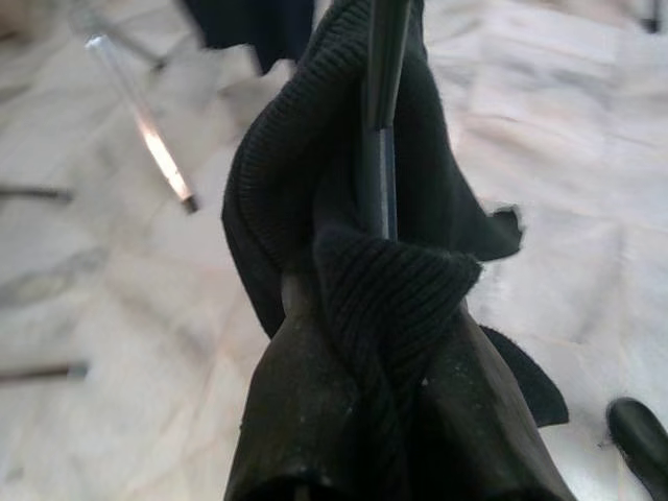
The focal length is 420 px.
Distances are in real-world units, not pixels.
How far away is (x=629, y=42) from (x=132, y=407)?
1244 millimetres

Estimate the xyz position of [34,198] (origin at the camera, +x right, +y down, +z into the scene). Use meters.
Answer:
(-0.657, -0.118, 0.903)

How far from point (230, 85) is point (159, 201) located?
32.6 cm

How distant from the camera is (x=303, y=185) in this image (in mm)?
98

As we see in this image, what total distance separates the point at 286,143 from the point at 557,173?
2.832 ft

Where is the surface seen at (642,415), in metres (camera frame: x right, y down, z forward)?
(0.443, 0.236, 0.606)

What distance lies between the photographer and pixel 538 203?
2.621 ft

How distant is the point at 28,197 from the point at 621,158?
1237mm

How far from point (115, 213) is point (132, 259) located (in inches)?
4.58

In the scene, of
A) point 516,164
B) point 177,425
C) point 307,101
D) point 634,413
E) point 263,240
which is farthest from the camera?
point 516,164

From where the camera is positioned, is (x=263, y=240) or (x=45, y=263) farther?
(x=45, y=263)

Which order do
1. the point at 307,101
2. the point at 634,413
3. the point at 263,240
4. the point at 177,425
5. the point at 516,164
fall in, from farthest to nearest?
the point at 516,164, the point at 177,425, the point at 634,413, the point at 263,240, the point at 307,101

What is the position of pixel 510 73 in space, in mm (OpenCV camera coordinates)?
(377, -388, 900)

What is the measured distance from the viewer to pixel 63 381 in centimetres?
77.5

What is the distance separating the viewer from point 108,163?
35.93 inches

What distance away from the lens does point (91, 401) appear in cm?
75.7

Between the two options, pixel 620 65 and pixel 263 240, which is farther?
pixel 620 65

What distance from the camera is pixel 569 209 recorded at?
791 millimetres

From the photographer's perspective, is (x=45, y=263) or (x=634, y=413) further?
(x=45, y=263)

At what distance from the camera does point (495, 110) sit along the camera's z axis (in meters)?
0.872

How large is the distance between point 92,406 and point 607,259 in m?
0.960

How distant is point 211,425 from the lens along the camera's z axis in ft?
2.327

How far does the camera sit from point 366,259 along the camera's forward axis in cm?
5.7
